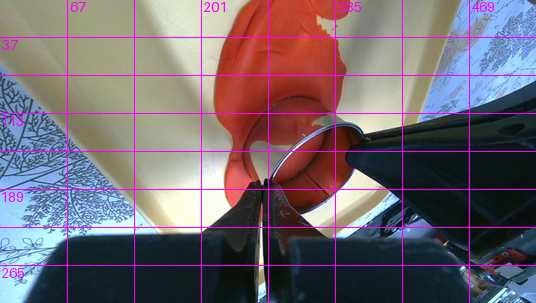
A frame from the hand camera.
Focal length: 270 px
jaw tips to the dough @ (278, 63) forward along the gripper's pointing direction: 4.3 cm
